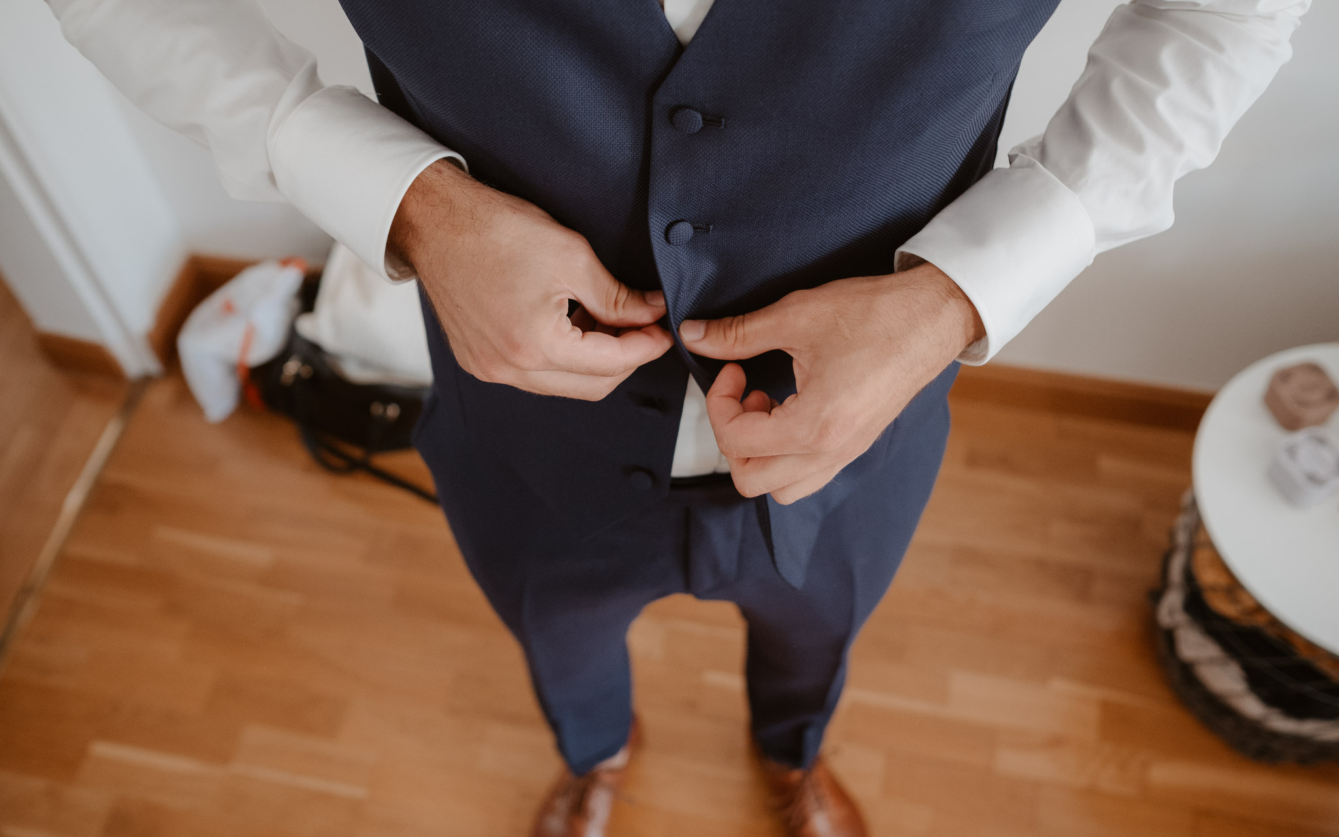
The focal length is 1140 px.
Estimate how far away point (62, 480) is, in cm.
180.1
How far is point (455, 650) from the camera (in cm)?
163.1
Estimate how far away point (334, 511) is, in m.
1.761
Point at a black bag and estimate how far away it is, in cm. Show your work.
Position in the image: (339, 410)
Edges: (263, 363), (435, 494)
Apparent size = sqrt((435 - 263)**2 + (494 - 363)**2) = 216 px
Real size ~ 33.5 cm
Depth = focal length * real size / apparent size = 1140 * 33.5 / 216 = 176.8 cm
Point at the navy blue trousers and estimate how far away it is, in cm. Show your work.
Position in the image: (684, 560)
Edges: (480, 584), (894, 572)
Apparent size = sqrt((894 - 480)**2 + (584 - 572)**2) = 414 px
Real size ~ 36.6 cm
Depth = focal length * real size / apparent size = 1140 * 36.6 / 414 = 100.8 cm
